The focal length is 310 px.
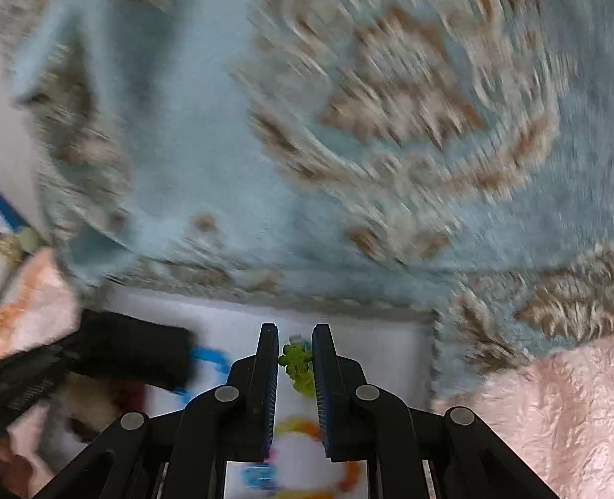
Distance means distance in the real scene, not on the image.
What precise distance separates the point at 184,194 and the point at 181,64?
115 millimetres

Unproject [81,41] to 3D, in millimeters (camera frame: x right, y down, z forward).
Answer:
(-224, -216, 193)

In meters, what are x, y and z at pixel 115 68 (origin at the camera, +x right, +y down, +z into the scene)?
(-0.147, -0.145, 0.176)

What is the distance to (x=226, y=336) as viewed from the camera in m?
0.239

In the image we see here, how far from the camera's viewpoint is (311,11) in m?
0.148

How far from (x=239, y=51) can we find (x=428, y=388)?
252mm

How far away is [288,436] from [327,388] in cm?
13.2

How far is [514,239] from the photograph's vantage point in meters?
0.174

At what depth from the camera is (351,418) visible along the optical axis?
71mm

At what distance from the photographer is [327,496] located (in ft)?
0.481

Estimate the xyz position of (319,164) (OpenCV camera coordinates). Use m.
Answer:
(0.009, -0.056, 0.197)

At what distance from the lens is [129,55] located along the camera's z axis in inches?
6.79

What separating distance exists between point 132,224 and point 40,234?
0.532m

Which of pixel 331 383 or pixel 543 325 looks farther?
pixel 543 325

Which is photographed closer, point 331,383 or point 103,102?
point 331,383

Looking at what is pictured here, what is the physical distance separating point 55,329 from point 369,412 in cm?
44.3

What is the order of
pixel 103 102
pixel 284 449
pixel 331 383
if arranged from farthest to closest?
pixel 103 102, pixel 284 449, pixel 331 383

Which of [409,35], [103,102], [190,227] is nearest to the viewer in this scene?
[409,35]

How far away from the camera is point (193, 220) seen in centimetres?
26.9

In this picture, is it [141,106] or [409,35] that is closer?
[409,35]

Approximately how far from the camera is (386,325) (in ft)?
0.669

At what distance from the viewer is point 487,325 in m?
0.179
